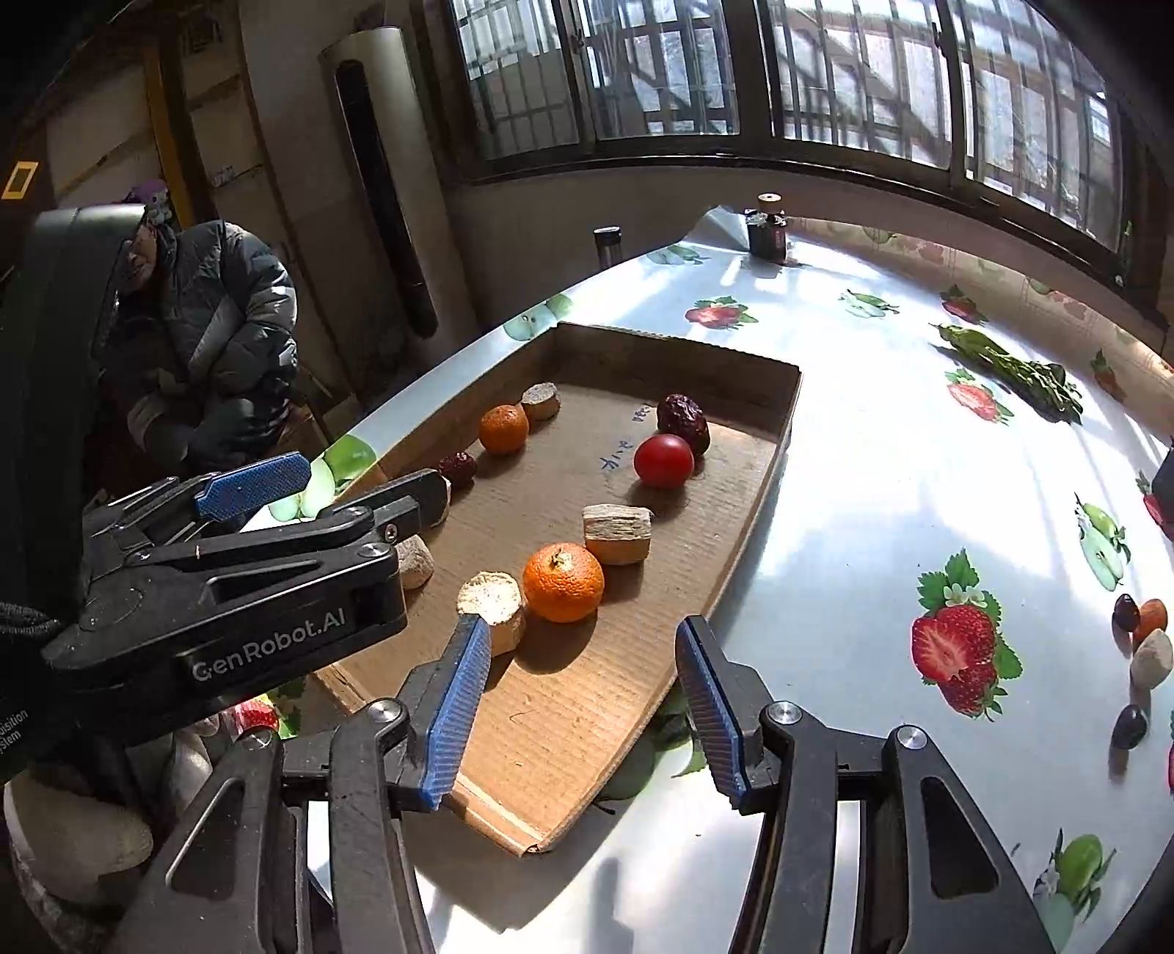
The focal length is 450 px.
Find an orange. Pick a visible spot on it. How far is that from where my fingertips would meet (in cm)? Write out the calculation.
Where the fingertips would meet: pixel (583, 630), depth ≈ 12.9 cm
Orange: pixel (560, 577), depth ≈ 18.4 cm
Ahead = object depth - fingertip depth = 18.4 - 12.9 = 5.5 cm
Right of the fingertips ≈ -0.9 cm
Down from the fingertips ≈ -0.7 cm
Straight-line distance = √(ahead² + right² + down²) = √(5.5² + (-0.9)² + (-0.7)²) = 5.6 cm
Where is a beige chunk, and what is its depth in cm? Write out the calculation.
Pixel: (617, 534)
Edges: (583, 534), (651, 534)
Span in the image = 651 - 583 = 68 px
True span ≈ 3.1 cm
Depth = focal length × true span / span in the image = 450 × 3.1 / 68 = 20.5 cm
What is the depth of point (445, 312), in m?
1.771
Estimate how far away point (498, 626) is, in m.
0.182
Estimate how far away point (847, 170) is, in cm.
78.8
